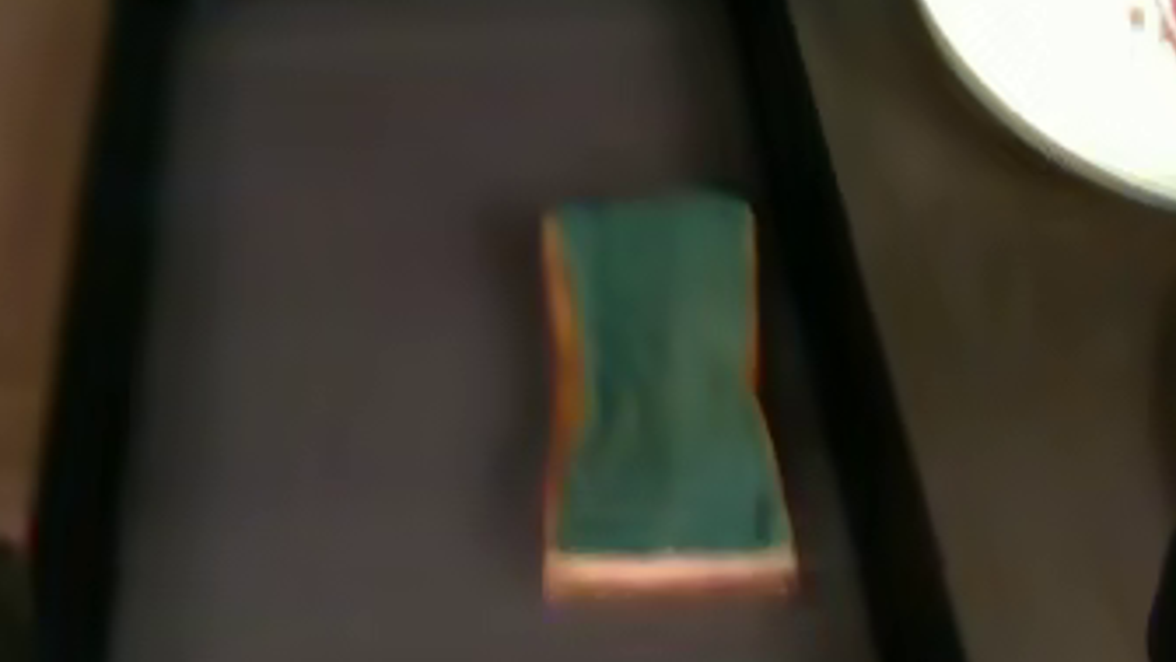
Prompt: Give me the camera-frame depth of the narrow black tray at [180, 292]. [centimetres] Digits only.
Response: 29.9

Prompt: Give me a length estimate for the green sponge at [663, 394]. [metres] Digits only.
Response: 0.095

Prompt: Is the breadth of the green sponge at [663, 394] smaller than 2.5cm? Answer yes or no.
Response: No

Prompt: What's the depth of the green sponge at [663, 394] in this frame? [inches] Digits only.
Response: 10.4

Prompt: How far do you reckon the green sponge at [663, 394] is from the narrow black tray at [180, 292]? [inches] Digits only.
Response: 5.2

